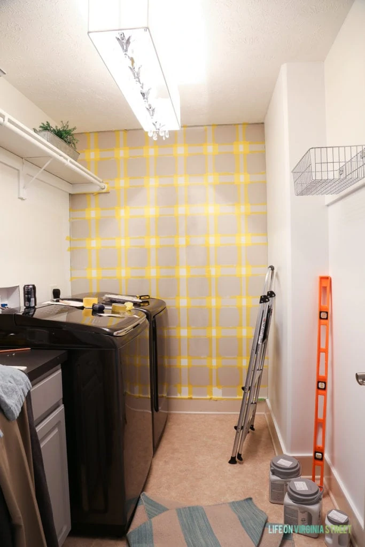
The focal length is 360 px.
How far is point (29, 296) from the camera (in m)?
2.06
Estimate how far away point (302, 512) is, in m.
1.73
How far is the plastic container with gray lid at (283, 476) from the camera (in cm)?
196.7
